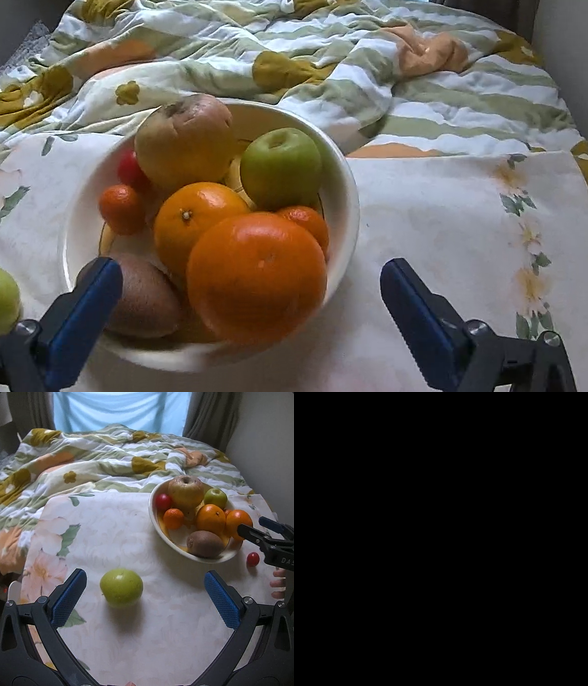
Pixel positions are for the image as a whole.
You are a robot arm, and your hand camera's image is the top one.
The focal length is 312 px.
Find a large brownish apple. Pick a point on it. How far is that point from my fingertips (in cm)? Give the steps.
Where the fingertips would meet: pixel (251, 259), depth ≈ 12.9 cm
Large brownish apple: pixel (185, 140), depth ≈ 18.5 cm
Forward = object depth − fingertip depth = 18.5 − 12.9 = 5.6 cm
Right of the fingertips ≈ -4.0 cm
Down from the fingertips ≈ -5.7 cm
Total distance = √(forward² + right² + down²) = √(5.6² + (-4.0)² + (-5.7)²) = 8.9 cm
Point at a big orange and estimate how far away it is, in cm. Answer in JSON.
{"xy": [256, 276], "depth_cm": 10.9}
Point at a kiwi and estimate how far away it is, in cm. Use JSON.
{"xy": [141, 302], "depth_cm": 13.7}
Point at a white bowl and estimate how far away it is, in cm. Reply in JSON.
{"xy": [346, 192], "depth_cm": 17.4}
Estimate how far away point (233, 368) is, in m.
0.149
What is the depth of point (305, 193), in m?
0.177
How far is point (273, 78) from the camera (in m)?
0.596
